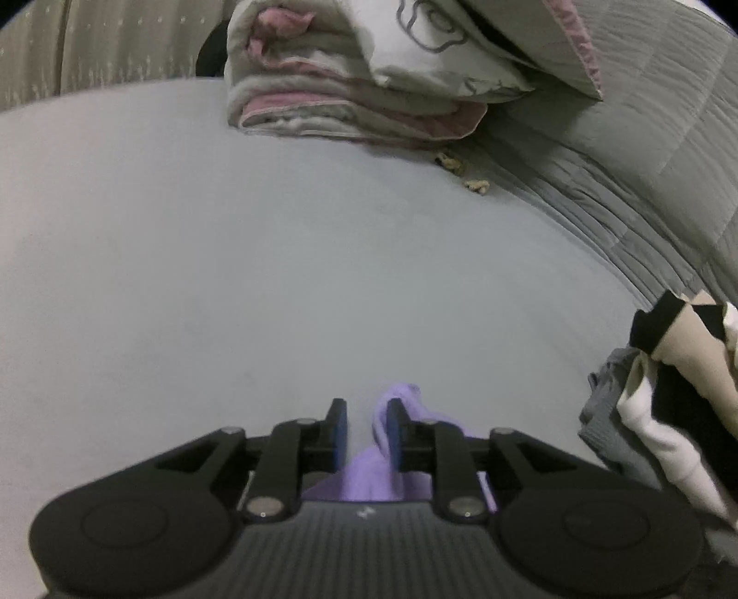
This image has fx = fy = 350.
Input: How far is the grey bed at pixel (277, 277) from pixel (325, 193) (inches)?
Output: 6.0 in
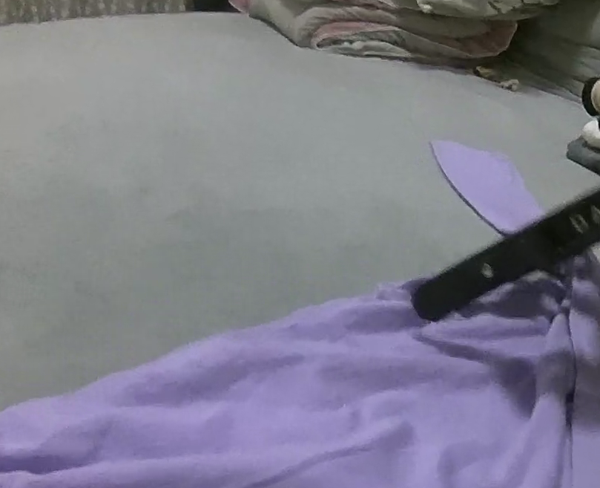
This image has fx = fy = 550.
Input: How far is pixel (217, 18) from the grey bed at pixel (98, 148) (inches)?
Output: 41.7 in
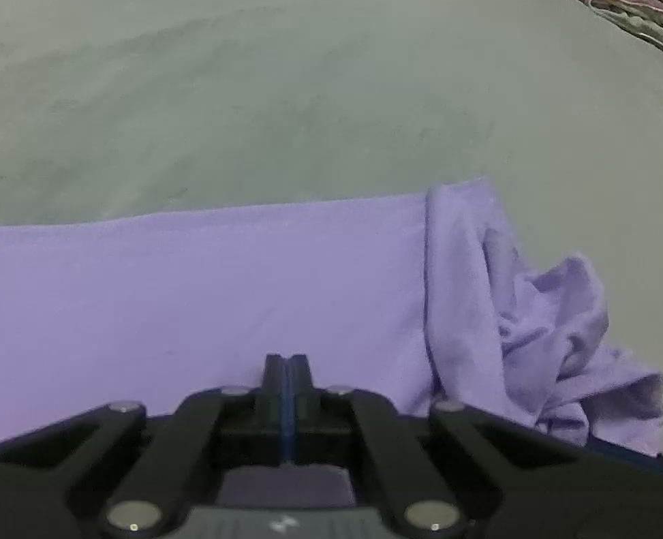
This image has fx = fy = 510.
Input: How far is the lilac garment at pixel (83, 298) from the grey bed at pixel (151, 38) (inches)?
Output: 7.2 in
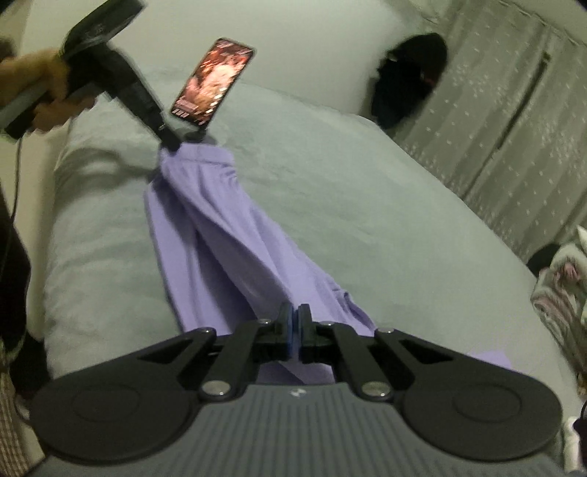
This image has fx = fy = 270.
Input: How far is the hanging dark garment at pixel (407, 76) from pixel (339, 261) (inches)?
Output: 95.4 in
